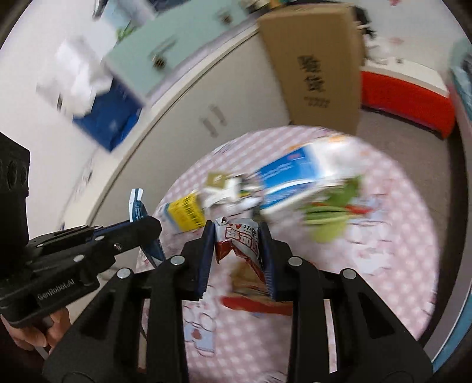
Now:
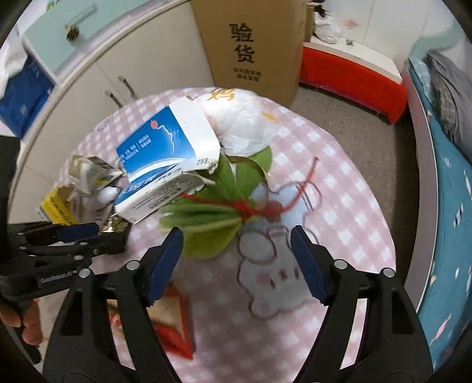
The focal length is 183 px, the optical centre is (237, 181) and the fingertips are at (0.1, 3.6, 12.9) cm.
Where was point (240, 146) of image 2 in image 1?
[347, 172]
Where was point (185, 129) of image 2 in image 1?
[317, 161]
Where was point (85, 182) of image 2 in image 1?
[233, 193]
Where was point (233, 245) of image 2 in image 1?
[342, 231]
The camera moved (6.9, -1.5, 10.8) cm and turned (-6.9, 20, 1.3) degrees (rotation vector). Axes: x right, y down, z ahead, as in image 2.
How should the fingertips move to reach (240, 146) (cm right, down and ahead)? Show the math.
Match in image 1: (347, 172)
Lens distortion: too large to triangulate
Depth ≈ 16.8 cm
Right of the camera = (x − centre x) × depth ÷ focal length = (240 − 237) × 16.8 ÷ 183 = 0.3 cm
Down from the camera = (y − centre y) × depth ÷ focal length = (146 − 181) × 16.8 ÷ 183 = -3.2 cm
Offset = (right, down, depth) − fingertips = (0.3, -3.2, 16.8) − (0.1, 3.6, 12.9) = (0.2, -6.8, 3.9) cm
Between the fingers? no
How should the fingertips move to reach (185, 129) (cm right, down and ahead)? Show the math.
Match in image 1: (317, 161)
Lens distortion: too large to triangulate
Depth ≈ 15.2 cm
Right of the camera ≈ -4.7 cm
Down from the camera ≈ -4.6 cm
Offset = (right, down, depth) − fingertips = (-4.7, -4.6, 15.2) − (0.1, 3.6, 12.9) = (-4.8, -8.2, 2.3) cm
Between the fingers? no
